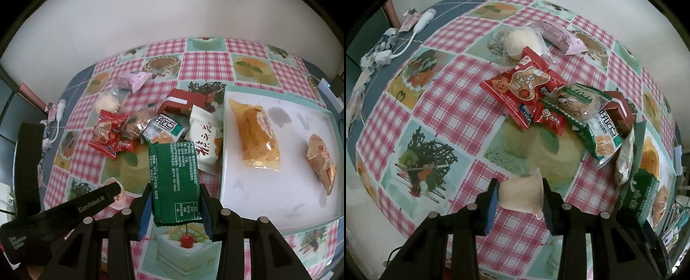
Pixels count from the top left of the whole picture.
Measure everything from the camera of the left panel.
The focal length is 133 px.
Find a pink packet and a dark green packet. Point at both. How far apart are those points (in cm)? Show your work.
Pink packet: pixel (133, 81), depth ≈ 24.9 cm
Dark green packet: pixel (174, 183), depth ≈ 10.1 cm
Difference in the image plane ≈ 19.8 cm
Depth difference = 24.9 - 10.1 = 14.8 cm
Total distance = √(difference in the image plane² + depth difference²) = √(19.8² + 14.8²) = 24.7 cm
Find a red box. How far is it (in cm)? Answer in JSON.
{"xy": [185, 100], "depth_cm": 19.5}
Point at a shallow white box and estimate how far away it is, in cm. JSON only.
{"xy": [247, 194], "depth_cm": 15.3}
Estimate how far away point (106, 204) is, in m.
0.094
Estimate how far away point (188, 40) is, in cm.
28.9
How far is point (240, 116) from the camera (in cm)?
16.3
